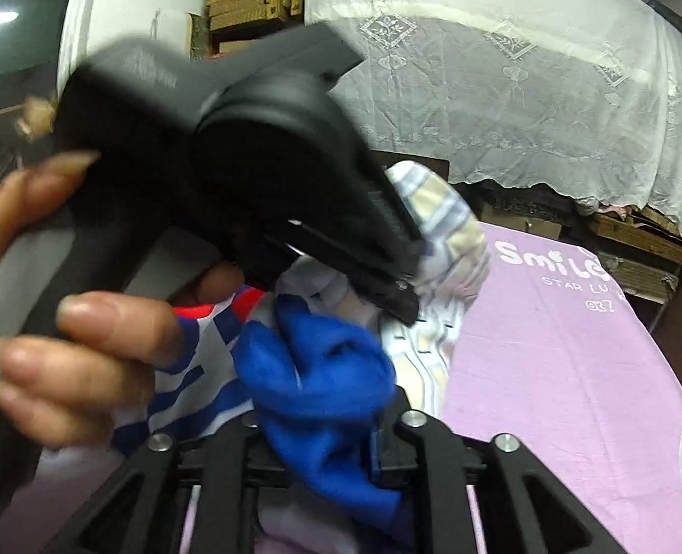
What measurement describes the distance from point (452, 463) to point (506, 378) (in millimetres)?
201

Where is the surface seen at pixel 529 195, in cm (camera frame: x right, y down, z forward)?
(69.6, -30.5, 95.1)

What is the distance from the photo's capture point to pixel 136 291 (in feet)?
0.250

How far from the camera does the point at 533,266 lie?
424 millimetres

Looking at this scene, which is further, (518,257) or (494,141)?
(494,141)

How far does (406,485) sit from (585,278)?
0.517 m

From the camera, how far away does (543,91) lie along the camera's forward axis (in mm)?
747

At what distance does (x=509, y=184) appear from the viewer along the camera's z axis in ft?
3.100

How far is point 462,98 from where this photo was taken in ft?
2.780

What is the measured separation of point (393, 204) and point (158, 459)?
0.329 ft

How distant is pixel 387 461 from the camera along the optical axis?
7.2 cm

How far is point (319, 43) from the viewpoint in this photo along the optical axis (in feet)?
0.344

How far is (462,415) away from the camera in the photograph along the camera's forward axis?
193 millimetres

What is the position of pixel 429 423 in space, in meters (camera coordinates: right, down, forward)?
(0.027, 0.043, 0.081)

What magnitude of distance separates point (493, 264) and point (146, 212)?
0.448 m

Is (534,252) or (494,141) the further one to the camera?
(494,141)
